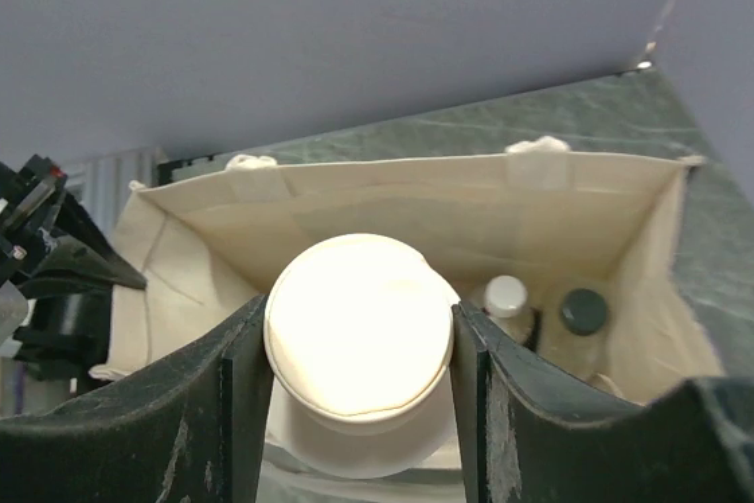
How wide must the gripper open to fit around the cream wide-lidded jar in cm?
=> Around 4.2 centimetres
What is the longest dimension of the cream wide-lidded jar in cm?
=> Around 6.1 centimetres
